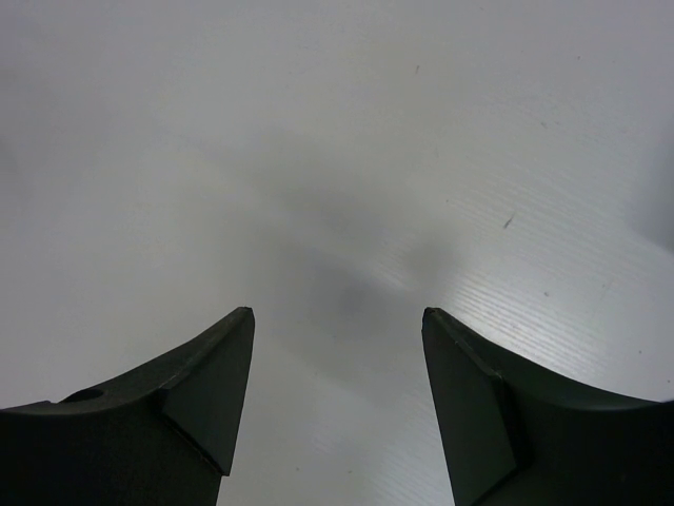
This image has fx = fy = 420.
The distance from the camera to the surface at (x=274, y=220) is 32.9 centimetres.
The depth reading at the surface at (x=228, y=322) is 12.7 centimetres.
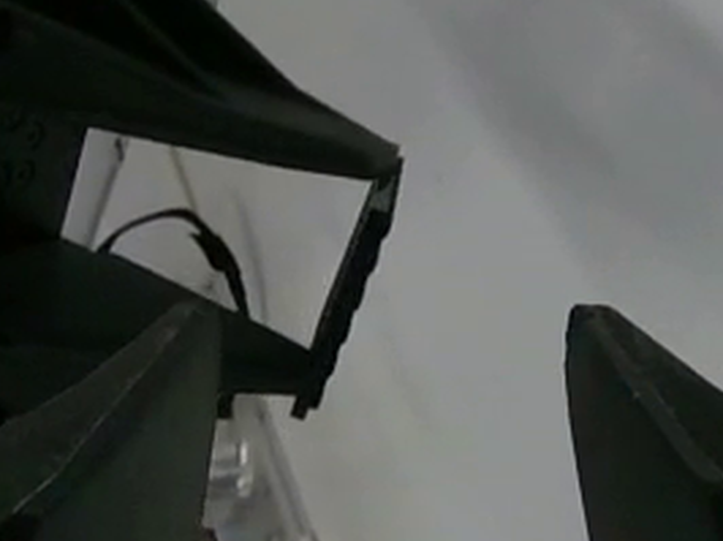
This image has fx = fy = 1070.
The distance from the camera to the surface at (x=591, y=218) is 41.2 centimetres.
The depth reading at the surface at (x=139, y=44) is 21.9 centimetres.
